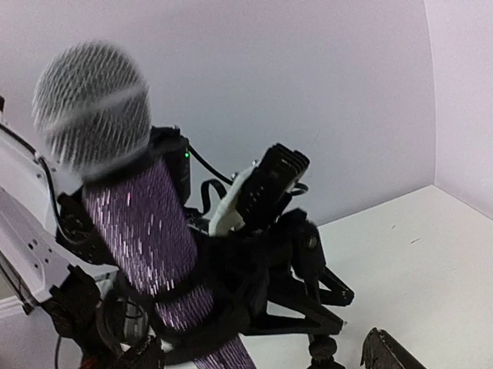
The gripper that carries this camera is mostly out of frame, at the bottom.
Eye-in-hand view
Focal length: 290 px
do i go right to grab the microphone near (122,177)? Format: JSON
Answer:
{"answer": false}
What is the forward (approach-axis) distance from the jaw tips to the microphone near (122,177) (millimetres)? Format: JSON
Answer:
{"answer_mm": 74}
